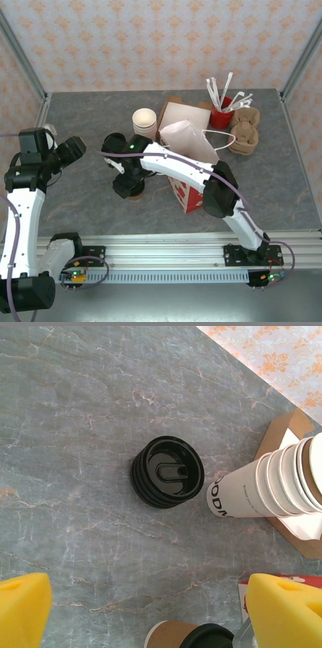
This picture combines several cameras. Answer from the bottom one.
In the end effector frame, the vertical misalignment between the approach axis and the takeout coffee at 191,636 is seventeen centimetres down.
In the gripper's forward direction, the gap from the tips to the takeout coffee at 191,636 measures ten centimetres.
